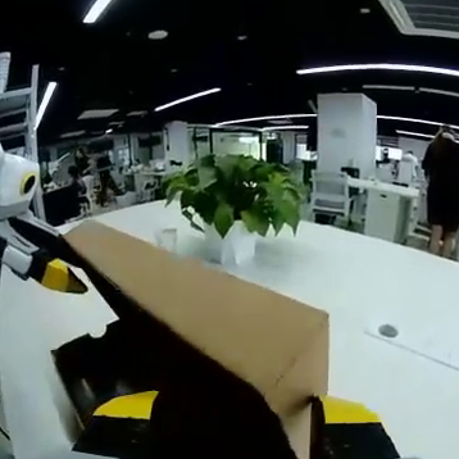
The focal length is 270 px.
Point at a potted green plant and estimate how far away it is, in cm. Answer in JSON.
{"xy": [241, 196], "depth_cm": 63.2}
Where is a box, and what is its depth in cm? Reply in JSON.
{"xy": [267, 340], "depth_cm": 9.6}
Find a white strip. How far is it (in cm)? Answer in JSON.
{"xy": [216, 90], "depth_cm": 457.0}
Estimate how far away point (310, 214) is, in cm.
342.2
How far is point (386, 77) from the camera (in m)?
3.354
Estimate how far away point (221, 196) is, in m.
0.618
